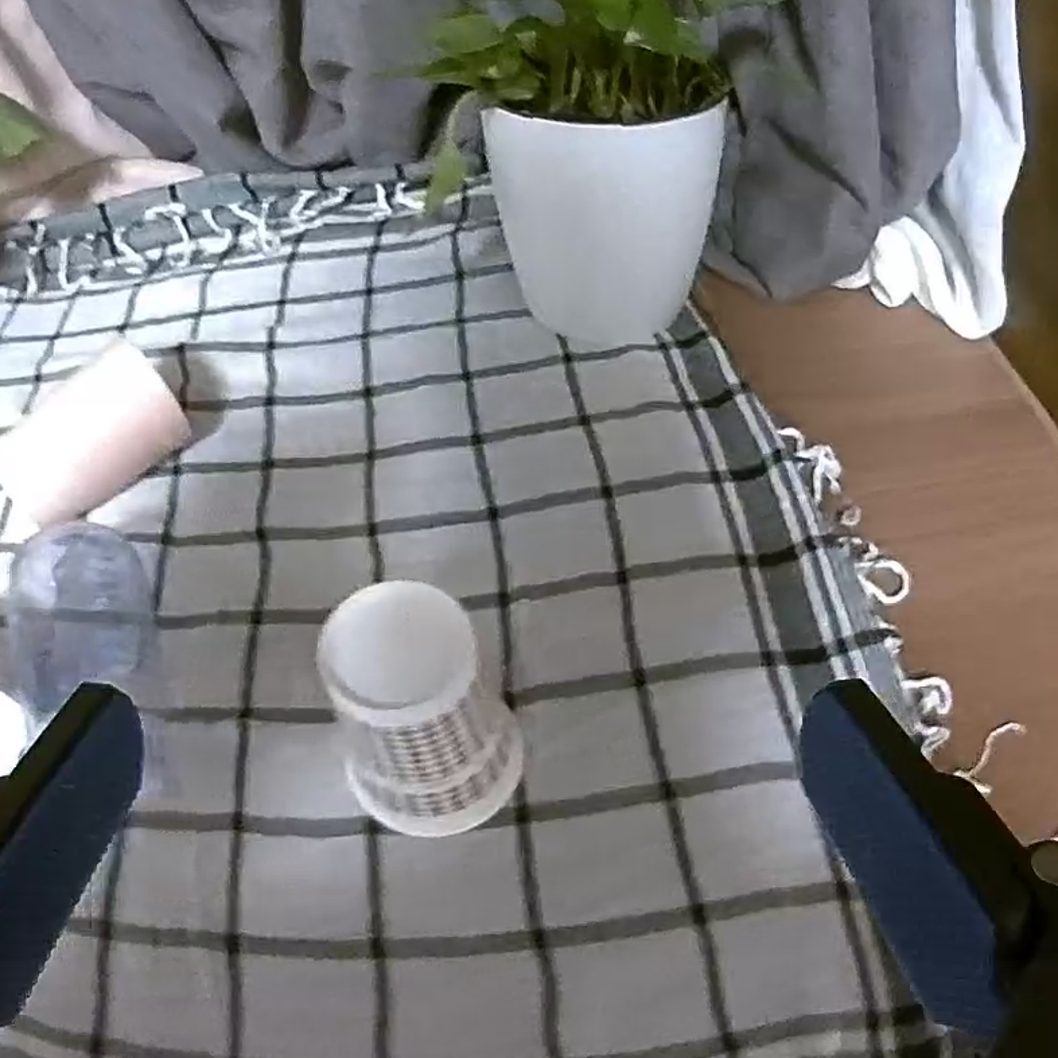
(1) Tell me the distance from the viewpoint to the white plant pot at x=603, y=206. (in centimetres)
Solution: Around 42.8 cm
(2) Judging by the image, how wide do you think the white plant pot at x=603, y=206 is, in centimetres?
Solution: Around 12.0 cm
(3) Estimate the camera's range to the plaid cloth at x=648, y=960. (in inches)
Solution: Around 10.4 in
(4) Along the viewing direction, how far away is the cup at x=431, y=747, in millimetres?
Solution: Around 268 mm
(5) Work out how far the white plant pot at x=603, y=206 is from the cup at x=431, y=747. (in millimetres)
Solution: Around 294 mm
